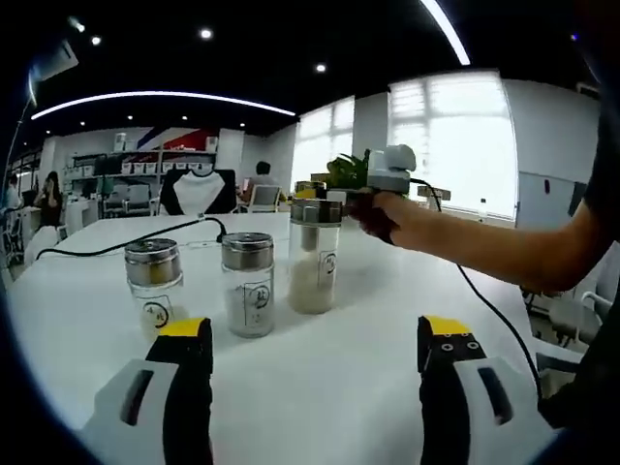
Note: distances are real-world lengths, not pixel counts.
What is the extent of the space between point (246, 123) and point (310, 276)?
17.942 ft

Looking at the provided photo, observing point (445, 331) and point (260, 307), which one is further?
point (260, 307)

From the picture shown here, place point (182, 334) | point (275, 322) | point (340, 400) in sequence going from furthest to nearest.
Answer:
point (275, 322) → point (340, 400) → point (182, 334)

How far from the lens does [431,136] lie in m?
1.93

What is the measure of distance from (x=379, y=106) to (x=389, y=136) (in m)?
0.54

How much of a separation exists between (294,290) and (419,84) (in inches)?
115.50

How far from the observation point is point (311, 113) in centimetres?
367.6

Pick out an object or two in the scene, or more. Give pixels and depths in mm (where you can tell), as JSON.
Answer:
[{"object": "broad white table", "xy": [320, 387], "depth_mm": 111}, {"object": "black cable", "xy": [106, 250]}, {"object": "leafy green potted plant", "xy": [343, 170], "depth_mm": 903}]

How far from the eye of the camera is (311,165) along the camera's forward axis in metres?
3.73

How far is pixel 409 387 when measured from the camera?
4.19 inches

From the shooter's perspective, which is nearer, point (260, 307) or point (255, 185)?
point (260, 307)

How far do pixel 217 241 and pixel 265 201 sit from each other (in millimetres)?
2257

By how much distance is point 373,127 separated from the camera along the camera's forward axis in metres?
2.56

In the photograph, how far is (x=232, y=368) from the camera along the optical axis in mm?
117

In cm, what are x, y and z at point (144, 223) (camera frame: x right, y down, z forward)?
(-67.5, -3.4, 59.2)

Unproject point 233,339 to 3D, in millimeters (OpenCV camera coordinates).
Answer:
(-73, 95, 151)

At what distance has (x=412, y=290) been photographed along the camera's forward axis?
11.13 inches

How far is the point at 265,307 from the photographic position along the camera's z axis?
16.1 cm
